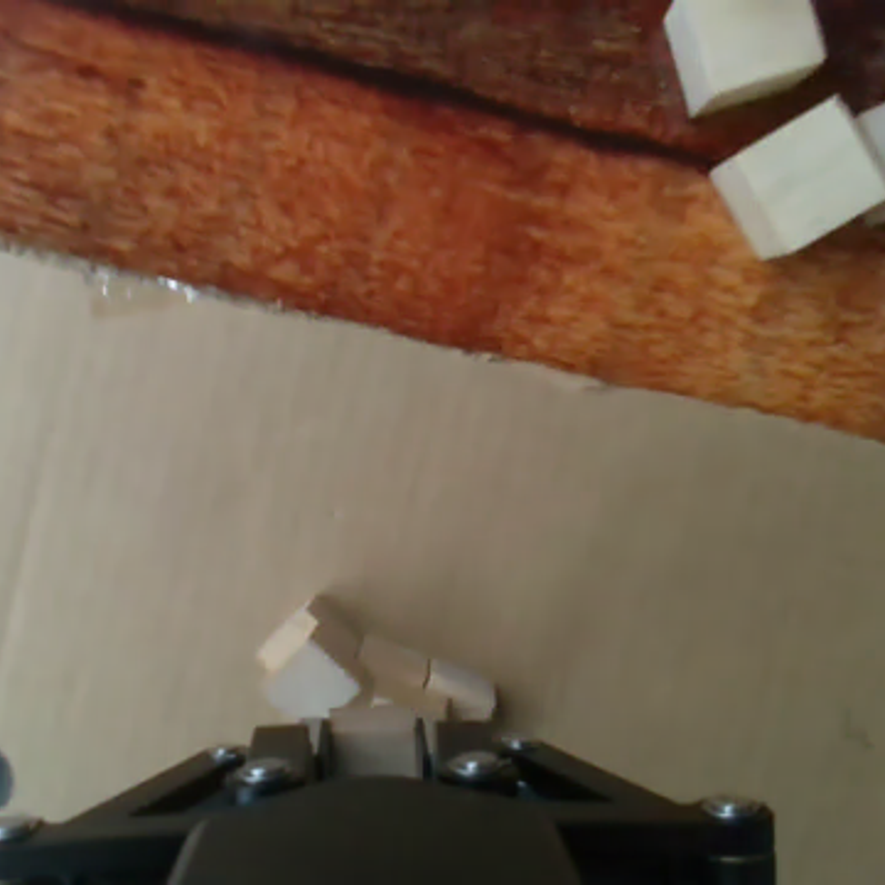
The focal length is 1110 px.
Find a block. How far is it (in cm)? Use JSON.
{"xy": [802, 183], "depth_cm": 29.4}
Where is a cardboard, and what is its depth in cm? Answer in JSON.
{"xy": [65, 487], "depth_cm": 33.1}
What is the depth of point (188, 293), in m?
0.328
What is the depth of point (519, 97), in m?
0.325
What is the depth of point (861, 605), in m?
0.324
